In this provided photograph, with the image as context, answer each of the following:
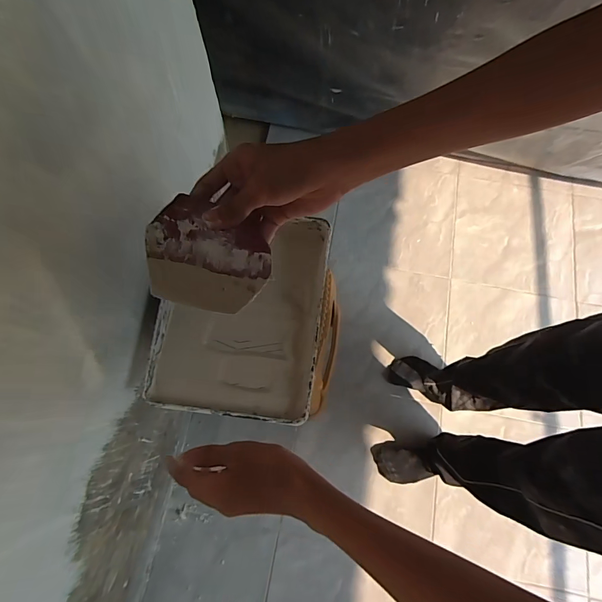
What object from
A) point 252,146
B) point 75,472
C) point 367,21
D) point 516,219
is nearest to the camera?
point 252,146

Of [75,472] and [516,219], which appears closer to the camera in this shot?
[75,472]

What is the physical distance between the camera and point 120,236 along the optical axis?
1.753 ft

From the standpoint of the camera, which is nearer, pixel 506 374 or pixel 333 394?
pixel 506 374

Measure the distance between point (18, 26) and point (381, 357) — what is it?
1.002 meters

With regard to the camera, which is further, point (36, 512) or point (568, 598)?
point (568, 598)

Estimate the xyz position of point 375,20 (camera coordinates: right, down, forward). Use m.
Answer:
(0.164, -0.613, 0.811)

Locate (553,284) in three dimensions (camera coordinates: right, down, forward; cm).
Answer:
(78.8, -5.0, 115.4)

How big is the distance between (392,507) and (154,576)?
2.042 feet

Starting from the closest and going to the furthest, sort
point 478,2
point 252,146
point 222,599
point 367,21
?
1. point 252,146
2. point 478,2
3. point 367,21
4. point 222,599

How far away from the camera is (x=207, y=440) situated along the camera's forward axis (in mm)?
1024

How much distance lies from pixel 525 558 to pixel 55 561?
3.421 feet

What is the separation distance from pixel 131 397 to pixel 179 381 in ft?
0.364

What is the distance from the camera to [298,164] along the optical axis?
28.9 cm

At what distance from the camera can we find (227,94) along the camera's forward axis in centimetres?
118.6

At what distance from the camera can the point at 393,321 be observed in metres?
1.131

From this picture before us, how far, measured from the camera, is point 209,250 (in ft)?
0.984

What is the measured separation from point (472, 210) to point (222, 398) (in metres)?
1.097

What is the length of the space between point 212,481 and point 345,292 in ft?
2.856

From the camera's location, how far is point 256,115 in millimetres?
1288

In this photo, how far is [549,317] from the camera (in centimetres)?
115.1

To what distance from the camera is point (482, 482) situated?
75.8cm

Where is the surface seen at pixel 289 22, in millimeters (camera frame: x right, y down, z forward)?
(-26, -643, 856)
